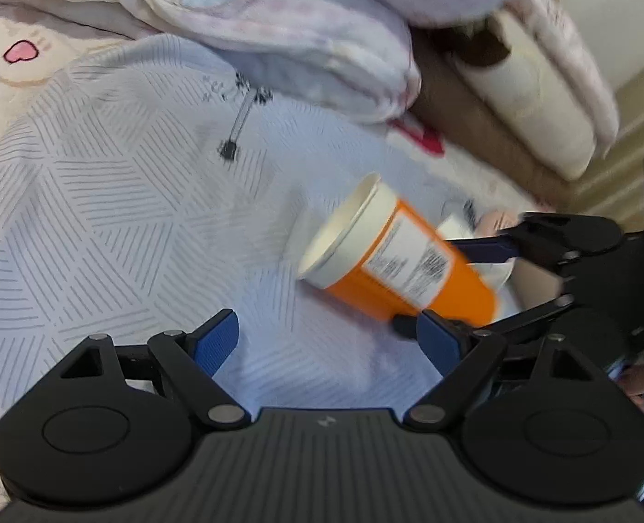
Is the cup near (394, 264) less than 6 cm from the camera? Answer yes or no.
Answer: no
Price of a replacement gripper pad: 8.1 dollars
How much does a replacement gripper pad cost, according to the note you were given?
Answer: A replacement gripper pad costs 8.1 dollars.
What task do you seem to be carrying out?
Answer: Handling a paper cup with a gripper.
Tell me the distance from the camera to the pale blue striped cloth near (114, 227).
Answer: 17.5 cm
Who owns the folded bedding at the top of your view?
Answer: Can't tell from the photo.
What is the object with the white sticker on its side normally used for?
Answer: It is normally used for holding something to drink.
